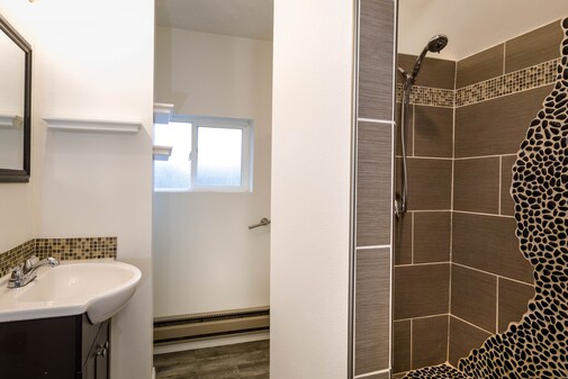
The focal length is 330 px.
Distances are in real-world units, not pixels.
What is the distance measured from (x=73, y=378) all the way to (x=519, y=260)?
1949mm

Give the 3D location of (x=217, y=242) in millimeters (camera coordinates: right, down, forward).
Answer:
(-583, 459, 2840)

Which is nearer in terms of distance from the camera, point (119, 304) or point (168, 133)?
point (119, 304)

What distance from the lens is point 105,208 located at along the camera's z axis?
1766 mm

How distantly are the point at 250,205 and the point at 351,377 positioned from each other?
212 centimetres

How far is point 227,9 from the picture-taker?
2.43m

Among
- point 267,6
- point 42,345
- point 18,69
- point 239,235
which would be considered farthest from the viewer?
point 239,235

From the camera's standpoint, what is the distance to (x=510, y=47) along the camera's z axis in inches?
65.9

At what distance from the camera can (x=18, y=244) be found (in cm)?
147

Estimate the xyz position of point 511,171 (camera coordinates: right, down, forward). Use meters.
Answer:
(1.10, -0.09, 1.67)

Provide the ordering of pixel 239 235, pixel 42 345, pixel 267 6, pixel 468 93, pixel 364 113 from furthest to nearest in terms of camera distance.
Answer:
pixel 239 235 > pixel 267 6 > pixel 468 93 > pixel 42 345 > pixel 364 113

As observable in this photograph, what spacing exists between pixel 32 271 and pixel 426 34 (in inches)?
94.0

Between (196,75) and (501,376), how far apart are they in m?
2.82

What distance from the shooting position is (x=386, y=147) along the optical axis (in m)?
0.92

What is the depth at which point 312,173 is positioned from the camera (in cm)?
117

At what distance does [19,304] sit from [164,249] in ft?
5.21

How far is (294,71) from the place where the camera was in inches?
52.3

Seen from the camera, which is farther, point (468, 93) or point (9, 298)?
point (468, 93)

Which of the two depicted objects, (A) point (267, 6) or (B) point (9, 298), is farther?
(A) point (267, 6)

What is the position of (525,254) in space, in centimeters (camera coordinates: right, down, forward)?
(113, 30, 161)

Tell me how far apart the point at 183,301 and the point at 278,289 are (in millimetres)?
1544

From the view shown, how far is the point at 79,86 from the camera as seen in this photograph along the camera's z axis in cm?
171

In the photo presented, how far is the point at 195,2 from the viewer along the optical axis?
234 cm
